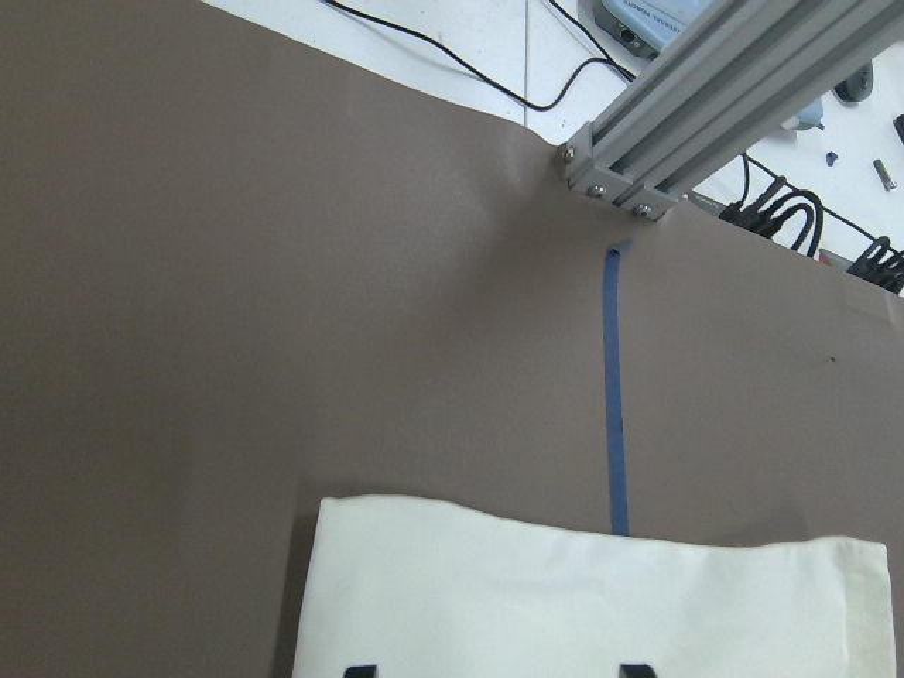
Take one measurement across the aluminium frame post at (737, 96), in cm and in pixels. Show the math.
Physical size: about 6.6 cm
Edges: (687, 27), (765, 134)
Size in the image = sqrt((765 - 687)^2 + (134 - 27)^2) = 132 px
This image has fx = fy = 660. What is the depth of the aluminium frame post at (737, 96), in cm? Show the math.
Distance from the camera = focal length * physical size / size in the image = 660 * 6.6 / 132 = 33.0 cm
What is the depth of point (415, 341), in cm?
29.3
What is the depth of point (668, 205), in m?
0.378
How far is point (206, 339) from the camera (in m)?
0.250
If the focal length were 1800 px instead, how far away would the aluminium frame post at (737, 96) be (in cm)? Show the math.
Distance from the camera = focal length * physical size / size in the image = 1800 * 6.6 / 132 = 90.0 cm
